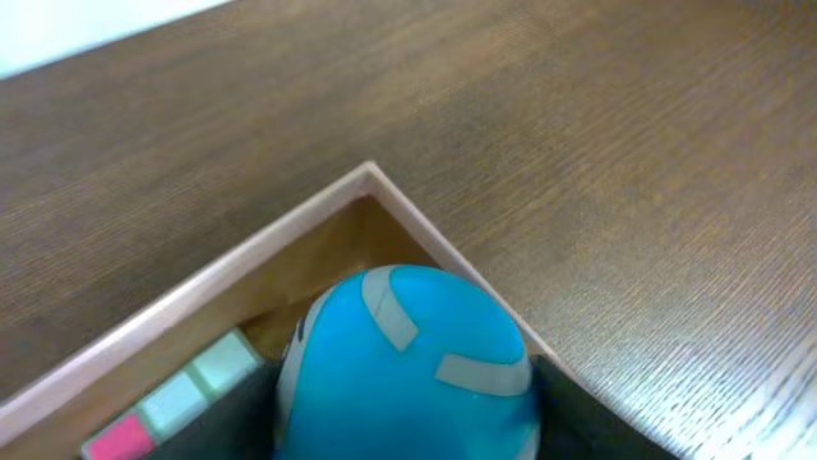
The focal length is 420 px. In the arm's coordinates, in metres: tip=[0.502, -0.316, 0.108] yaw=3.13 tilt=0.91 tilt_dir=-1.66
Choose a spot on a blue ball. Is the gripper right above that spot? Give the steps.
Blue ball: at (404, 381)
Where the gripper would land: (405, 377)
Offset right in the picture ≈ -0.003 m
Offset up in the picture ≈ -0.003 m
Picture right, in the arm's axes = (cos(yaw), sin(yaw)) = (cos(3.13), sin(3.13)) = (-1.000, 0.012)
Picture up, in the arm's axes = (-sin(yaw), cos(yaw)) = (-0.012, -1.000)
Move = offset right × picture right + offset up × picture up = -0.003 × (-1.000, 0.012) + (-0.003) × (-0.012, -1.000) = (0.003, 0.003) m
Target = tip + move = (0.502, -0.316) + (0.003, 0.003) = (0.505, -0.313) m
Distance to move = √(0.003² + 0.003²) = 0.004 m
Lined up (within 0.02 m)? 0.004 < 0.02, so yes
